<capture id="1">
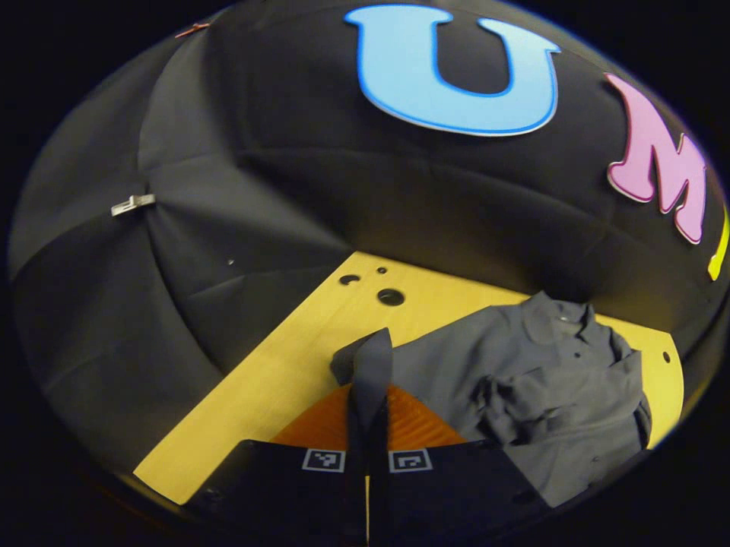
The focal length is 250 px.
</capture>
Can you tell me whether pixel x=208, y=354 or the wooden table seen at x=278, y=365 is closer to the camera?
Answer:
The wooden table seen at x=278, y=365.
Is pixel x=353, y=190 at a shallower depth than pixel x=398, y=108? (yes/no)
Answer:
No.
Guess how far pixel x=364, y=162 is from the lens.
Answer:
38.1 cm.
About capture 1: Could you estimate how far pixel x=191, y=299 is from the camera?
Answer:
49.3 cm.
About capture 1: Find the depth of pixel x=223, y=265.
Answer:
52.7 cm.
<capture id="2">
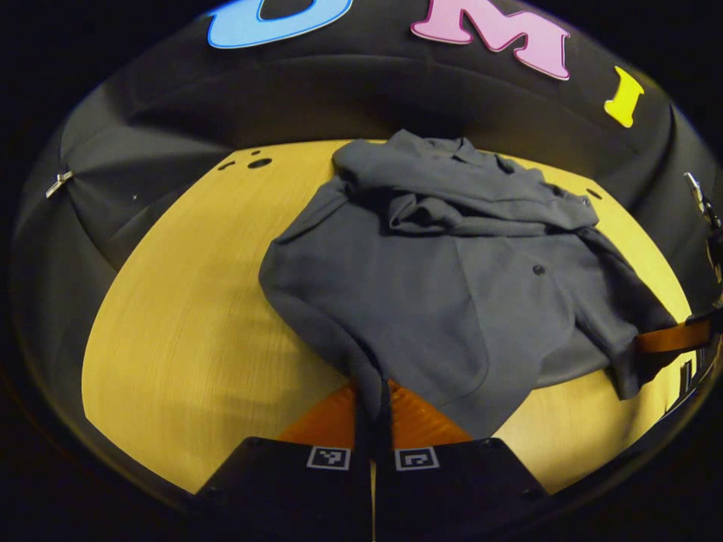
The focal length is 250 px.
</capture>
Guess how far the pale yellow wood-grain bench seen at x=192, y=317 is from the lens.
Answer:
19.7 cm.
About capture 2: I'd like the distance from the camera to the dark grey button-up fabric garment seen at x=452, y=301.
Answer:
19.9 cm.
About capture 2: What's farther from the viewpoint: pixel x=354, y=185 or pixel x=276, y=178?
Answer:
Pixel x=276, y=178.
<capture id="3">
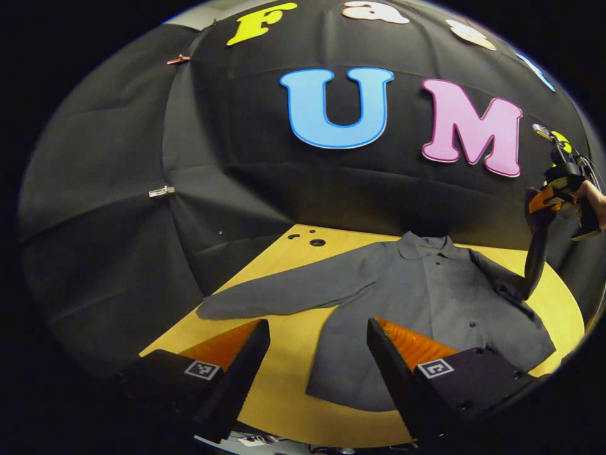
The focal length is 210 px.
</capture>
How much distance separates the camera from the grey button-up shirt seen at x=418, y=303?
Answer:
36.5 cm.
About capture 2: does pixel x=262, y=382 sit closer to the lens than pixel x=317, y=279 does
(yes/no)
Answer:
Yes.
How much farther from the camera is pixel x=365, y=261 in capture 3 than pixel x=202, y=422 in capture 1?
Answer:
33.5 cm.
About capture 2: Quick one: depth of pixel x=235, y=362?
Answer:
16.6 cm.
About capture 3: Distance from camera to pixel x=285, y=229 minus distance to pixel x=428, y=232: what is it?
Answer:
22.4 cm.
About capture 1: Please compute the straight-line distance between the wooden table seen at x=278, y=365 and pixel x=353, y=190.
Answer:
36.9 cm.
